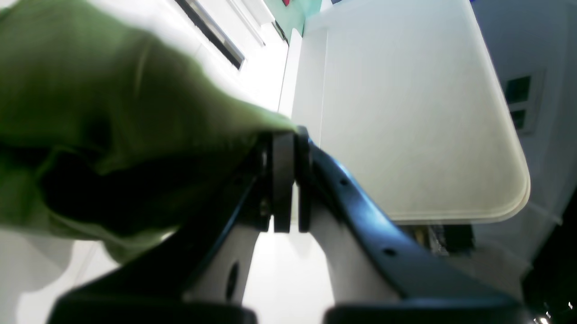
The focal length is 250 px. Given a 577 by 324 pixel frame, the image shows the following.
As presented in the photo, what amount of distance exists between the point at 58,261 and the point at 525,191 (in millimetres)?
617

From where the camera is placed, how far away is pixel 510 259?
4.036 meters

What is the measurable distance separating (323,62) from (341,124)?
0.262 metres

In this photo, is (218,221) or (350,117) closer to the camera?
(218,221)

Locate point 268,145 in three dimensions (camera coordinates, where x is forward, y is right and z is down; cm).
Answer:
(10.2, -0.9, -0.7)

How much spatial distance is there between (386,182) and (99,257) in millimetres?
469

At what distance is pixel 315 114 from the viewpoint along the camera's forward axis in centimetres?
67.5

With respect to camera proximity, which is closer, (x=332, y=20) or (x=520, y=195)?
(x=520, y=195)

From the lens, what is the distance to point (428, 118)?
503mm

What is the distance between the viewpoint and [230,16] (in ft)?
1.758

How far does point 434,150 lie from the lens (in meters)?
0.468

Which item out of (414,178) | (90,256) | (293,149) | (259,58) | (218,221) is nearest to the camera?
(218,221)

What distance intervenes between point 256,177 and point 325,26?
0.901 meters

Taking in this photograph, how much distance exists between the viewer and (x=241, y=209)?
0.073 meters

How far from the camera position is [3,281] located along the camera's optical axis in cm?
22.4

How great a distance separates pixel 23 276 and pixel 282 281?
44.8 centimetres

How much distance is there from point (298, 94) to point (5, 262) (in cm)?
67.5

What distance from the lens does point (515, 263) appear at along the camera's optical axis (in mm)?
3999

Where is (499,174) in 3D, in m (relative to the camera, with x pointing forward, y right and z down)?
(0.397, 0.340, 0.020)

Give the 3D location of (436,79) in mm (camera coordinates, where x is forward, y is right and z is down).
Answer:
(532, 317, -180)

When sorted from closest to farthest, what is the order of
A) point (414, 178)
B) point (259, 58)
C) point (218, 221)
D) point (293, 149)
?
1. point (218, 221)
2. point (293, 149)
3. point (414, 178)
4. point (259, 58)

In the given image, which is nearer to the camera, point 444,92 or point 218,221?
point 218,221

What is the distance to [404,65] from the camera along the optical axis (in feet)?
1.952
